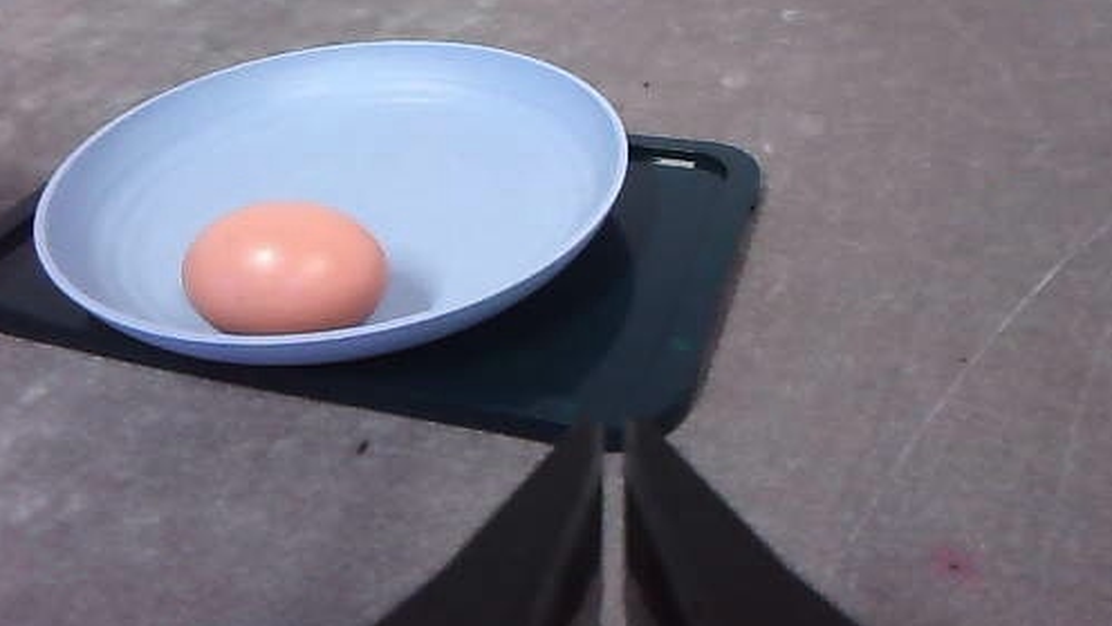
The egg at (272, 268), compared to the blue plate at (483, 160), appears on the left side in the image.
Carrying the black tray at (606, 346) to the egg at (272, 268) means a horizontal move to the left in the frame.
The answer for where the blue plate at (483, 160) is vertically in the image relative to the egg at (272, 268) is up.
